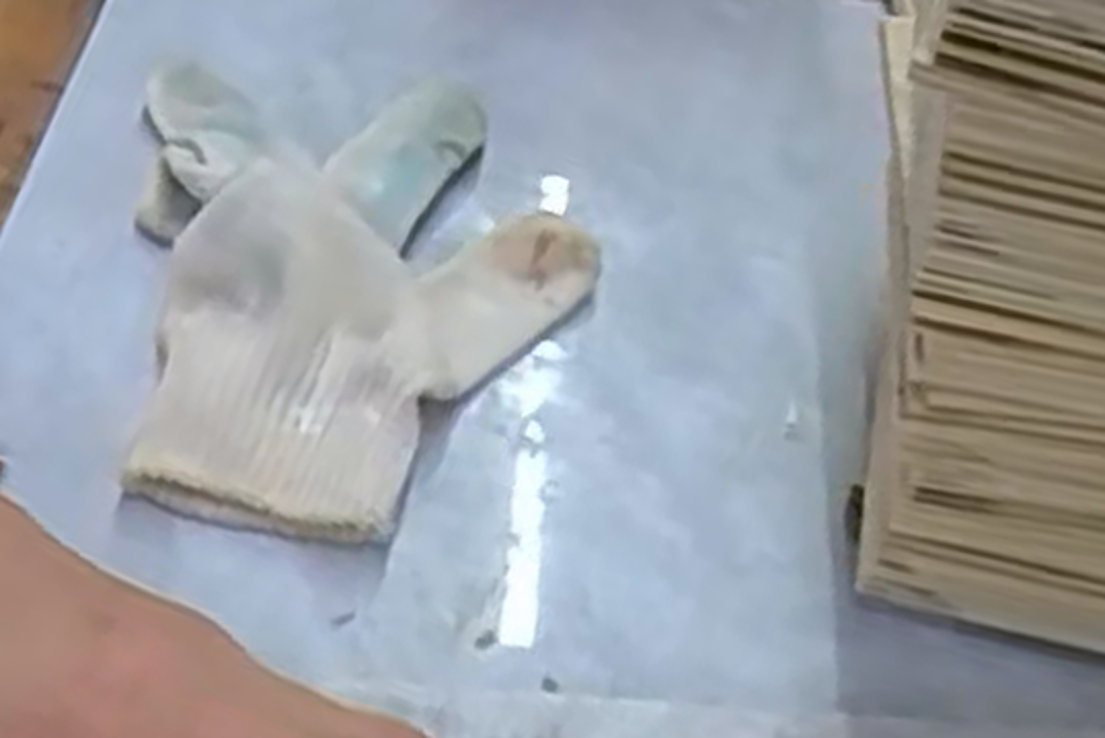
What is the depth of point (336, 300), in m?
0.422
